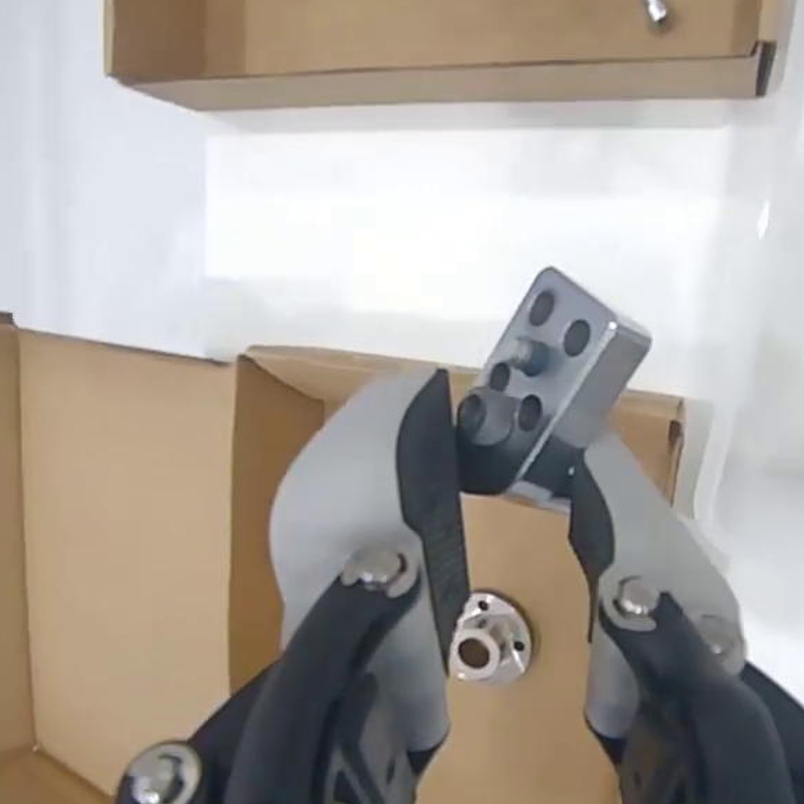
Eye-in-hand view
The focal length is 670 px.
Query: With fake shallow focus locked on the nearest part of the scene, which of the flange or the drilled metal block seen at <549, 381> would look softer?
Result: The flange
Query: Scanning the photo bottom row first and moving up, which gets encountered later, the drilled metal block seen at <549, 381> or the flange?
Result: The drilled metal block
